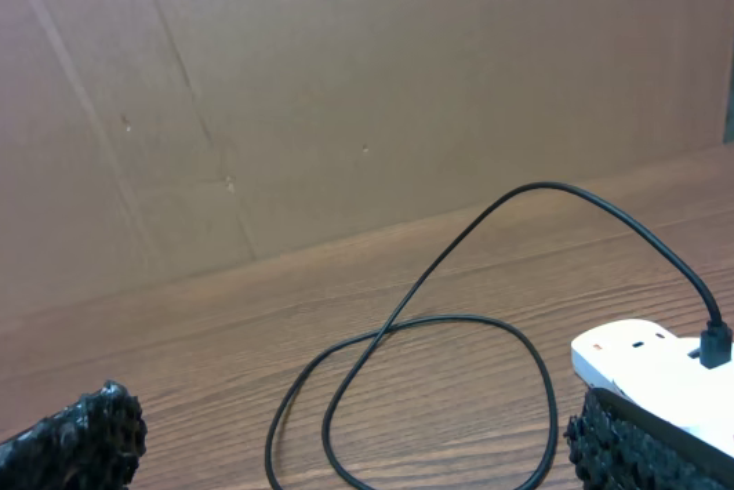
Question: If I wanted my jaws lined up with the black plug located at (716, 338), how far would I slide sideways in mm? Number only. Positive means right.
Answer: 178

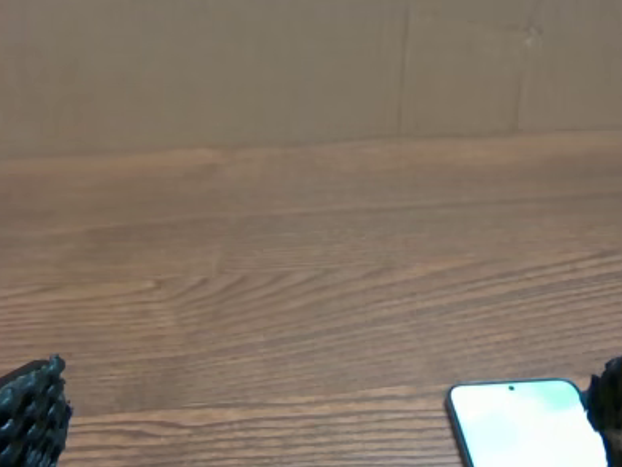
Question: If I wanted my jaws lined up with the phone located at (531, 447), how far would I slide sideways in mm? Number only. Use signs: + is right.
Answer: 112

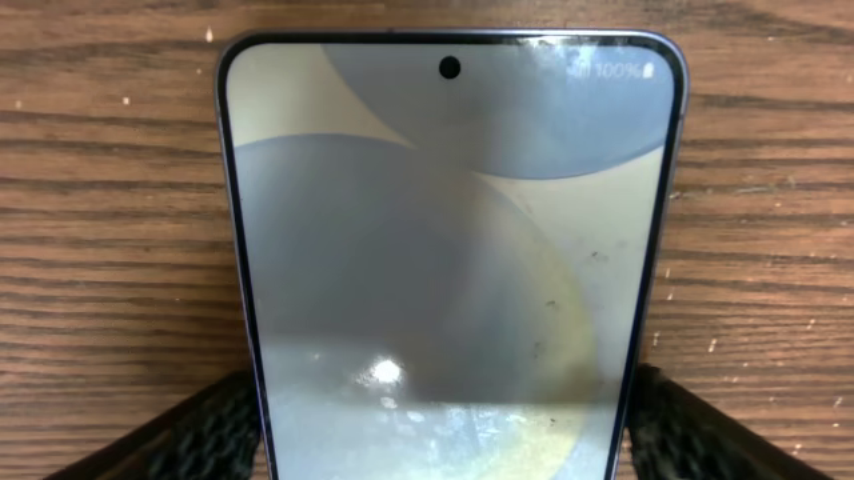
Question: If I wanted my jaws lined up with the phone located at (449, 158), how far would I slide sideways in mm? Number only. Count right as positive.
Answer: 4

